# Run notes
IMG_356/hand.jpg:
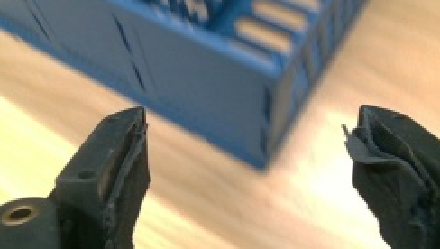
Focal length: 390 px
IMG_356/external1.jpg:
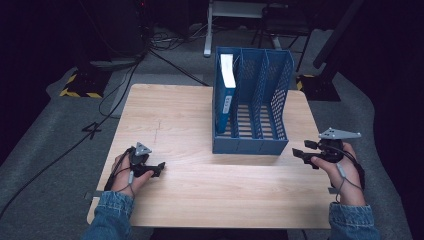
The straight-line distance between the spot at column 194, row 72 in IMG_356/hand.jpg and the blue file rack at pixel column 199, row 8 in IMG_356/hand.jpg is 125 mm.
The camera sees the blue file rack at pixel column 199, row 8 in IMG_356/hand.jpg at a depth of 292 mm.
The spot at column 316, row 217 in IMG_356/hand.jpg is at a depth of 217 mm.
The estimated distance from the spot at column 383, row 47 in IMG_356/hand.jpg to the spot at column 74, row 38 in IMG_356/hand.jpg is 205 mm.
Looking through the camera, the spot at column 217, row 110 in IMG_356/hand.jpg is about 204 mm away.
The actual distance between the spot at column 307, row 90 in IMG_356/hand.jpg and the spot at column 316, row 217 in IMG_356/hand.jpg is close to 76 mm.
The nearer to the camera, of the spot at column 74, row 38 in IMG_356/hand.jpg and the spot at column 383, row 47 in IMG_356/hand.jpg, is the spot at column 74, row 38 in IMG_356/hand.jpg.
